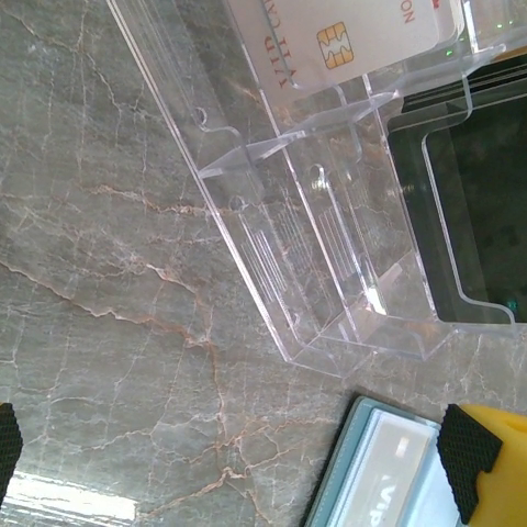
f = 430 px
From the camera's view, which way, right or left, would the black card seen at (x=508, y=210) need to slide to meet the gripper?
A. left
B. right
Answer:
A
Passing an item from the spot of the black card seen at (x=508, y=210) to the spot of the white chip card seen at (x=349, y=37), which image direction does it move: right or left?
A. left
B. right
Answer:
A
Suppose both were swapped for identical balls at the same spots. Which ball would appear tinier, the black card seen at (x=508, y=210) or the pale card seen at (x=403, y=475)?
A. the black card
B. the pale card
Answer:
B
